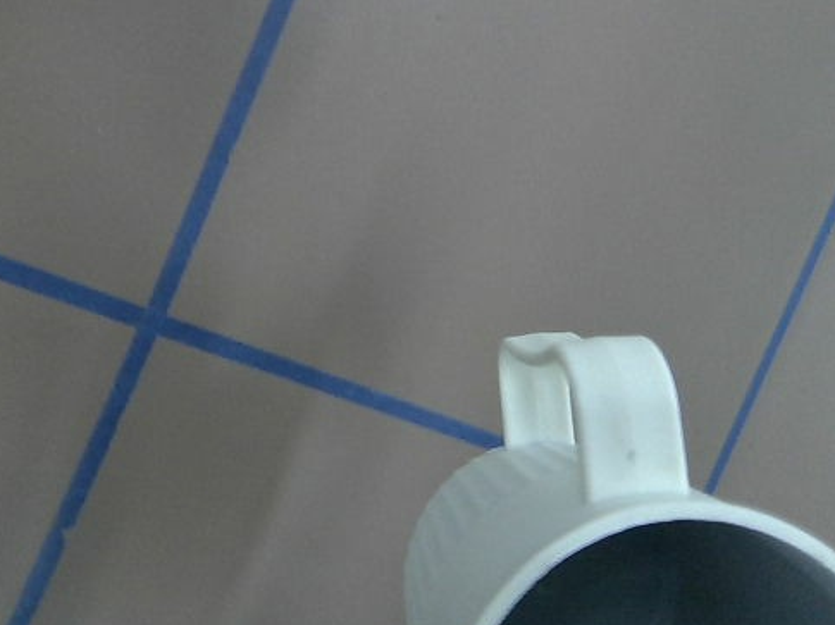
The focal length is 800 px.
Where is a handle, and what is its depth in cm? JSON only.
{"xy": [598, 396], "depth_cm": 14.6}
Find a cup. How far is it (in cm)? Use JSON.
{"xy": [705, 586], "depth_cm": 18.8}
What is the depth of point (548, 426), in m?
0.183
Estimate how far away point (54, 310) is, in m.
0.343
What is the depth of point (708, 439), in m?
0.532
